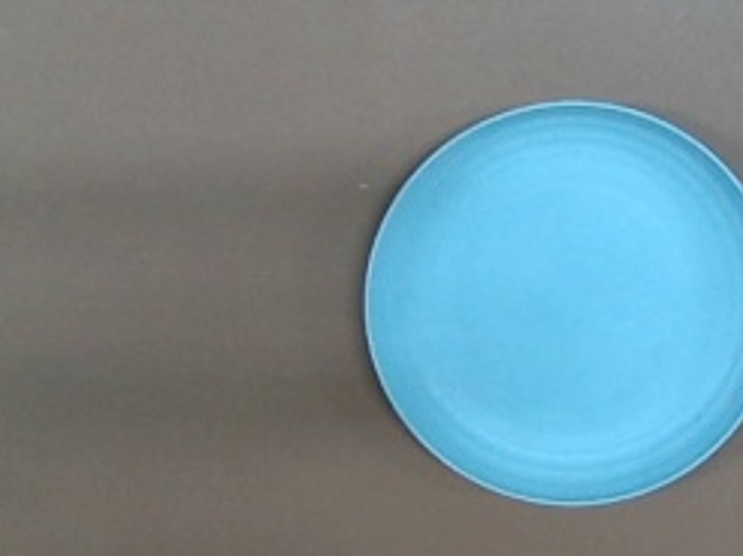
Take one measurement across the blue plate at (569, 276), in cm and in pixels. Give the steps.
True size ≈ 19.7 cm
Edges: (572, 104), (572, 503)
Size in the image = 503 - 104 = 399 px
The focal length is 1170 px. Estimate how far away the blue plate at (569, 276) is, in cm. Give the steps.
Distance from the camera = focal length · true size / size in the image = 1170 · 19.7 / 399 = 57.8 cm
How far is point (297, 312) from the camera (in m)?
0.586
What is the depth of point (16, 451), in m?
0.607
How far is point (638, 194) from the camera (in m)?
0.563
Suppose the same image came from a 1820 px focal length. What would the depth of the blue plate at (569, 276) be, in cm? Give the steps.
Distance from the camera = focal length · true size / size in the image = 1820 · 19.7 / 399 = 89.9 cm
